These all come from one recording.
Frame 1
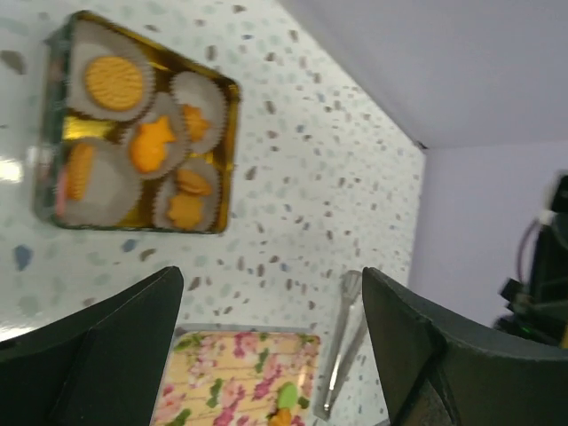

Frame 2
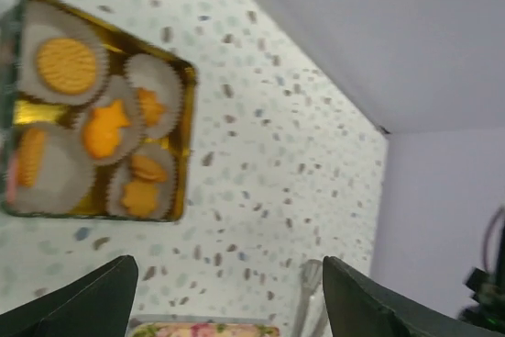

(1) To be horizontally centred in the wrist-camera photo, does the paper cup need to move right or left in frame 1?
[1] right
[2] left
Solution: 1
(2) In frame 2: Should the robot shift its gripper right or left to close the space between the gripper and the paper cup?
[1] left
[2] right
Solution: 1
